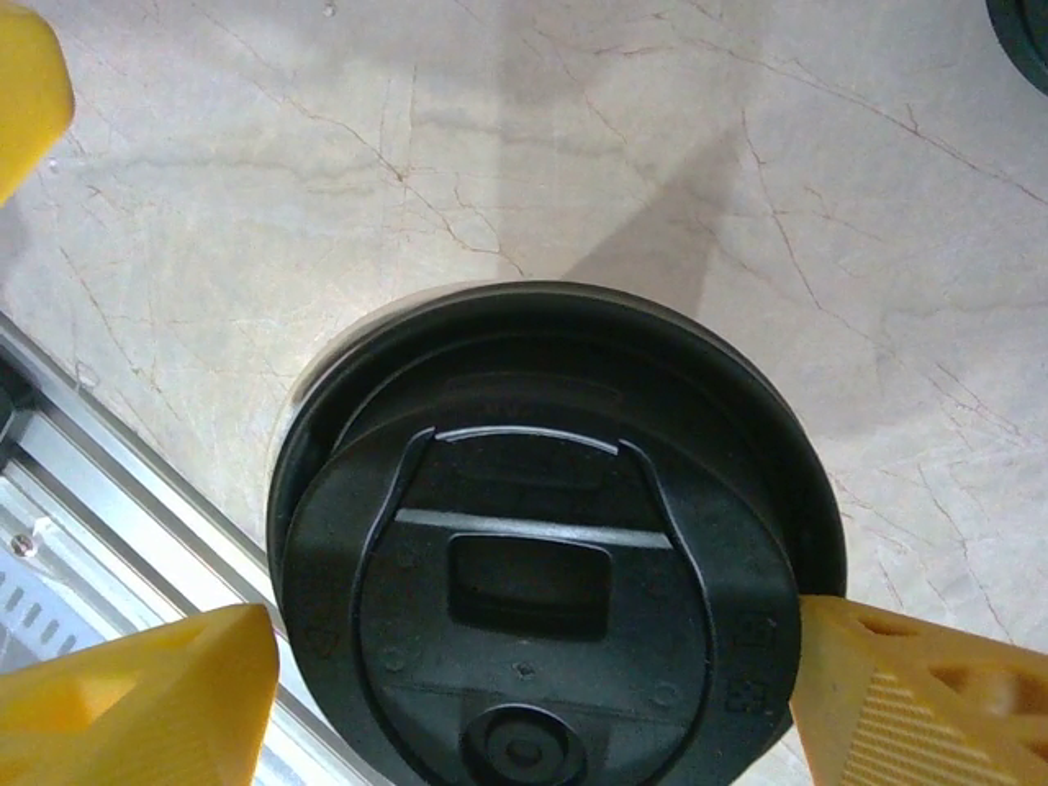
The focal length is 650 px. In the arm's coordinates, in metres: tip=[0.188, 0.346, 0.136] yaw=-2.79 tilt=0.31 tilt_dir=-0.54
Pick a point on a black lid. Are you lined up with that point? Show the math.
Black lid: pixel (554, 519)
Going straight down, the gripper lands at: (526, 637)
Offset right in the picture ≈ 0.005 m
Offset up in the picture ≈ 0.022 m
Picture right, in the arm's axes = (cos(yaw), sin(yaw)) = (cos(-2.79), sin(-2.79)) = (-0.939, -0.344)
Picture up, in the arm's axes = (-sin(yaw), cos(yaw)) = (0.344, -0.939)
Move = offset right × picture right + offset up × picture up = 0.005 × (-0.939, -0.344) + 0.022 × (0.344, -0.939) = (0.003, -0.022) m
New position = tip + move = (0.188, 0.346) + (0.003, -0.022) = (0.191, 0.324) m
Length of the move = √(0.003² + (-0.022)²) = 0.022 m
Lined up (within 0.02 m)? 0.022 ≥ 0.02, so no
